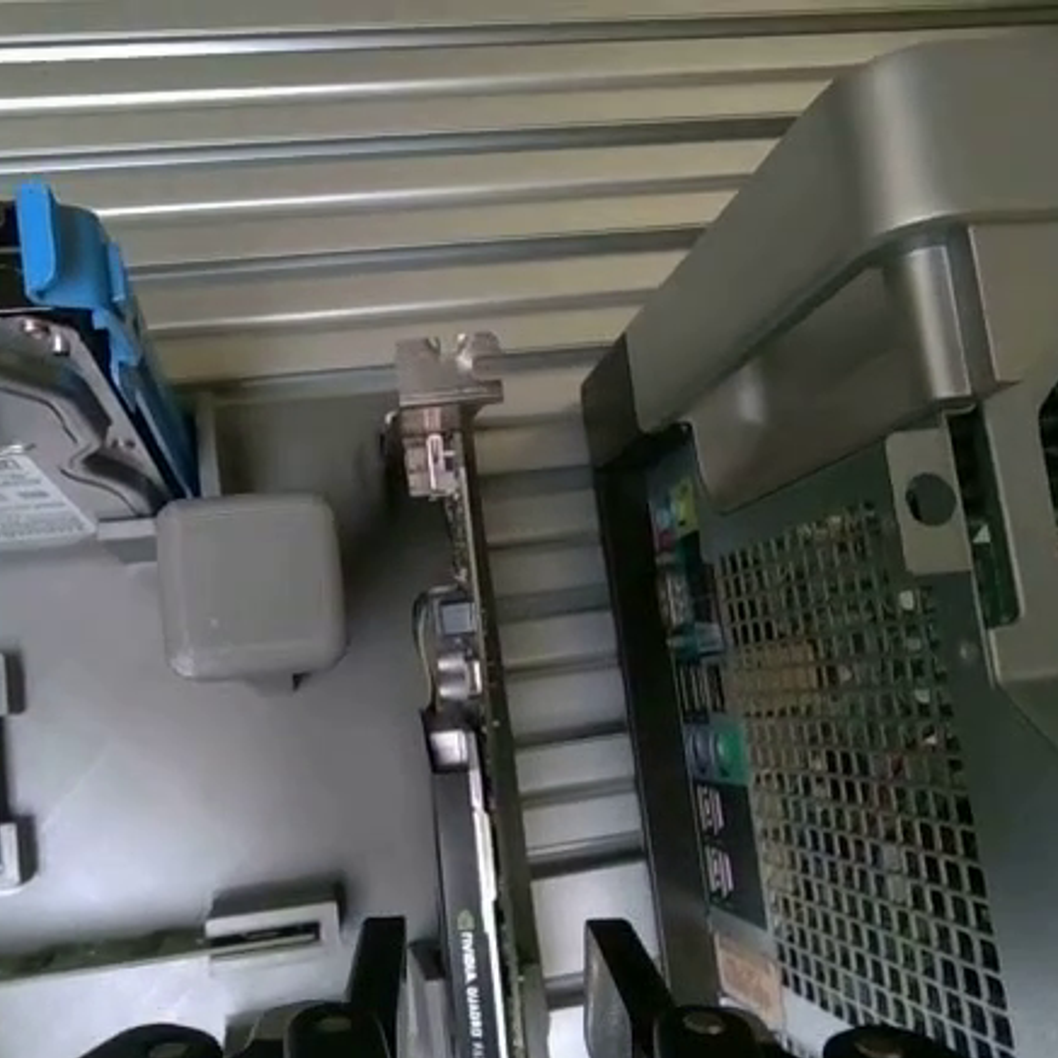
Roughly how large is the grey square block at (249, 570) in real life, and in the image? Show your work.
Actual size ~ 2.9 cm
Edges: (244, 498), (257, 679)
Size in the image = sqrt((257 - 244)**2 + (679 - 498)**2) = 181 px
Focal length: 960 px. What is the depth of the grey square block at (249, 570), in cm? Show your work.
Depth = focal length * actual size / size in the image = 960 * 2.9 / 181 = 15.4 cm
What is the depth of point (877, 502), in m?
0.18
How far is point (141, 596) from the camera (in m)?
0.28
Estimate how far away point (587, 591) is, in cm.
30.5
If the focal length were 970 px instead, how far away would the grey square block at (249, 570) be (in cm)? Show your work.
Depth = focal length * actual size / size in the image = 970 * 2.9 / 181 = 15.5 cm
